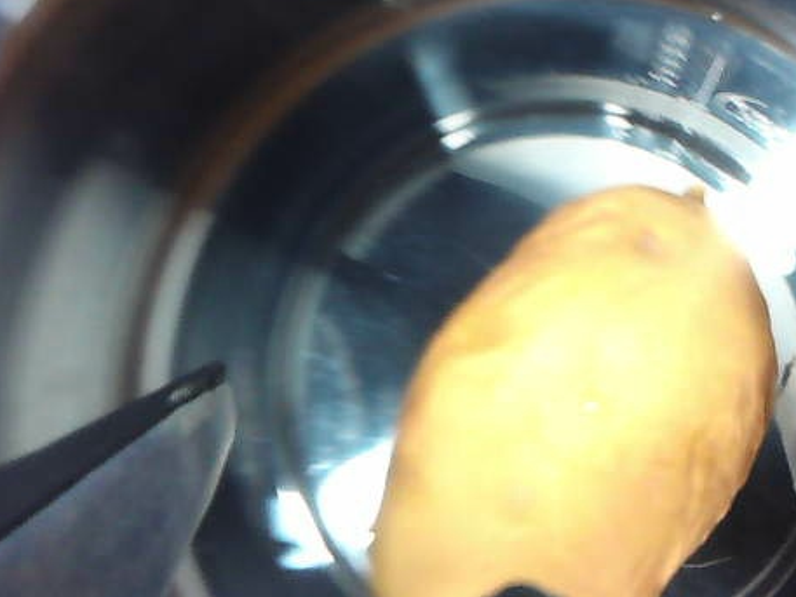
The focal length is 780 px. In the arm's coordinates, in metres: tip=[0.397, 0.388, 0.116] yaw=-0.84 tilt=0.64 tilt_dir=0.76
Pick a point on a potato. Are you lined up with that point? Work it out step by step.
Potato: at (586, 413)
Spot straight below the gripper: (507, 384)
Gap right in the image ≈ 0.012 m
Gap up in the image ≈ -0.005 m
Image right, in the arm's axes = (cos(yaw), sin(yaw)) = (cos(-0.84), sin(-0.84)) = (0.667, -0.745)
Image up, in the arm's axes = (-sin(yaw), cos(yaw)) = (0.745, 0.667)
Move = gap right × image right + gap up × image up = 0.012 × (0.667, -0.745) + (-0.005) × (0.745, 0.667) = (0.004, -0.012) m
New position = tip + move = (0.397, 0.388) + (0.004, -0.012) = (0.401, 0.376) m
Distance to move = √(0.004² + (-0.012)²) = 0.013 m
Lined up (within 0.02 m)? 0.013 < 0.02, so yes
